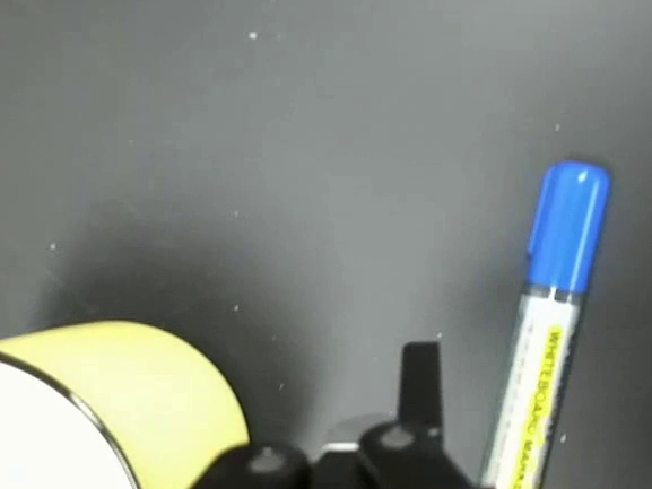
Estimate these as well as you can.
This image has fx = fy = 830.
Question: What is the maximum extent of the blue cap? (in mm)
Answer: 37 mm.

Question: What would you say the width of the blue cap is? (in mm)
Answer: 19 mm.

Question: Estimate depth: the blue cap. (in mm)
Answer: 238 mm.

